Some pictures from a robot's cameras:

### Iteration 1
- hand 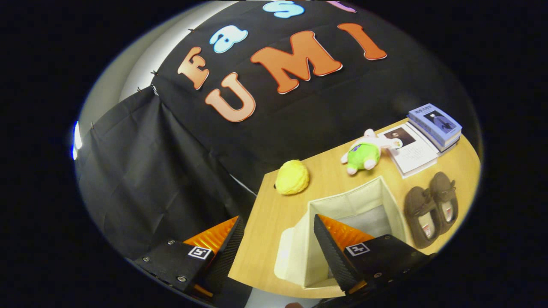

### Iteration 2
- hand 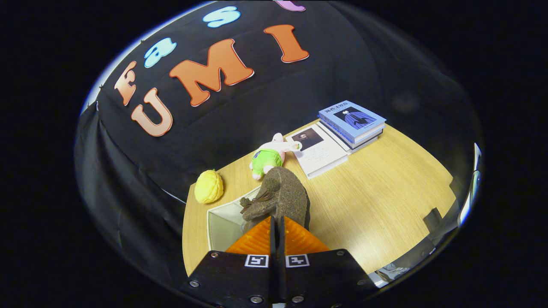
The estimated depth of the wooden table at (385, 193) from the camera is 30.2 centimetres.
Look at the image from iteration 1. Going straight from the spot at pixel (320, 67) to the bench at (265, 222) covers 82.8 centimetres.
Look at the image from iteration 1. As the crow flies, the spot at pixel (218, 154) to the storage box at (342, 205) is 97.6 centimetres.
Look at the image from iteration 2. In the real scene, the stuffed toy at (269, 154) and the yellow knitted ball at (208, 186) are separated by 29.6 centimetres, point to point.
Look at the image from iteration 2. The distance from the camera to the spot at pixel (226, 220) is 34.8 centimetres.
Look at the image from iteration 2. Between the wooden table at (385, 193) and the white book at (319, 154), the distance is 27.1 centimetres.
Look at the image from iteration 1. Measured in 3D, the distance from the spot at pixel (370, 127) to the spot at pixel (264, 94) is 60.4 centimetres.
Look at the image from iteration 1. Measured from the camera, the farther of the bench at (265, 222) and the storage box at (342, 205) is the bench.
